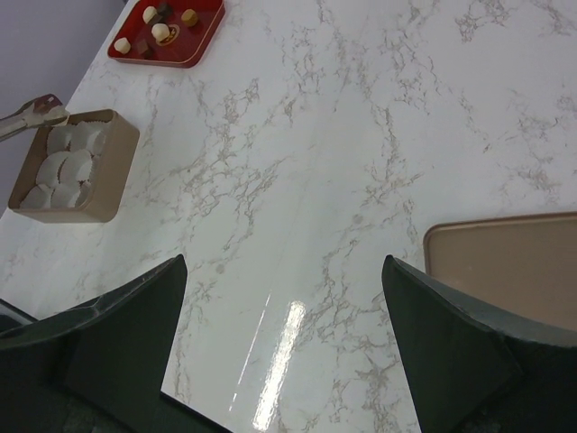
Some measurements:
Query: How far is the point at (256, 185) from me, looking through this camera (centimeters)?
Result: The point at (256, 185) appears at a camera distance of 50.6 cm.
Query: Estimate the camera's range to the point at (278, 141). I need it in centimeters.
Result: Looking through the camera, the point at (278, 141) is about 52.1 cm away.
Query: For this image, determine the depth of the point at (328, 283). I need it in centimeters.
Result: The point at (328, 283) has a depth from the camera of 42.1 cm.
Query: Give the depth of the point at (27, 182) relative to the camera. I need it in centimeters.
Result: The point at (27, 182) lies at roughly 61.8 cm from the camera.
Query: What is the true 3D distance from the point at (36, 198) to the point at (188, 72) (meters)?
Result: The segment joining the point at (36, 198) and the point at (188, 72) has a length of 0.351 m.
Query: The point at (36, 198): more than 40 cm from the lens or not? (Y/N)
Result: Y.
